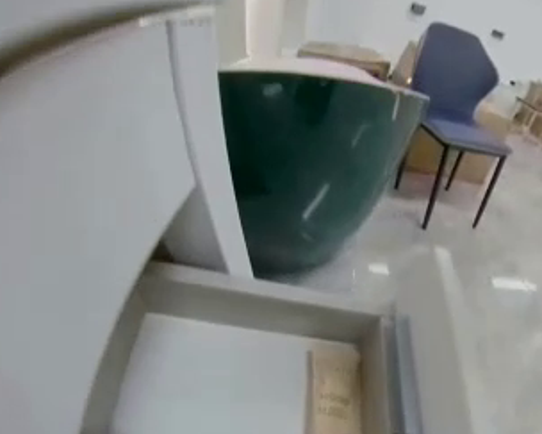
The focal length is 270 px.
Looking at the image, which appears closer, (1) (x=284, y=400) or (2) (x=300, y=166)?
(1) (x=284, y=400)

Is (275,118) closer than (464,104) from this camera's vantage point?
Yes

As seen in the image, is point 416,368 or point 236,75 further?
point 236,75

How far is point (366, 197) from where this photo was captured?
55.1 cm

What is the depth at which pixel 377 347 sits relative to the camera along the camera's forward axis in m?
0.187

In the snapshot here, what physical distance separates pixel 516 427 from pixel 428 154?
142.9 centimetres

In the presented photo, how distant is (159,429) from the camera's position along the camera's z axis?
171mm

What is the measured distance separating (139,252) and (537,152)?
11.502 feet

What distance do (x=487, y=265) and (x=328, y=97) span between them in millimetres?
1054

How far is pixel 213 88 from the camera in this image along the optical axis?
0.187 metres

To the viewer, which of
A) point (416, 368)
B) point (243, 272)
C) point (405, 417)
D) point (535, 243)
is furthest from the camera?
point (535, 243)

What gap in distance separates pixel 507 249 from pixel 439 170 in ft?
1.810

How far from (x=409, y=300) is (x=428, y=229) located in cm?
107.3

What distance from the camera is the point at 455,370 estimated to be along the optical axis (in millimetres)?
106

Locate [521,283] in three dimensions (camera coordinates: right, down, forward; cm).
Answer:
(105.5, 21.4, 80.3)

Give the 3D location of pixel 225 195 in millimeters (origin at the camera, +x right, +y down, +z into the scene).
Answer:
(-35, -17, 225)

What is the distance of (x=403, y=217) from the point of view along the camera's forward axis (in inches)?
45.58

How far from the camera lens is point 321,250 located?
0.725 m

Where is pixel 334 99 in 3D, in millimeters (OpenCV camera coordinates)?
(70, -151, 345)

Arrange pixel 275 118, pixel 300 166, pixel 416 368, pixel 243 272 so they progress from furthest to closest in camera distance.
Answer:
pixel 300 166 → pixel 275 118 → pixel 243 272 → pixel 416 368

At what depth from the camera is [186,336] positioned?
0.754ft

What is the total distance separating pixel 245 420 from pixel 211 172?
0.182m

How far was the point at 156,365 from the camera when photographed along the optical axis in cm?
21.0
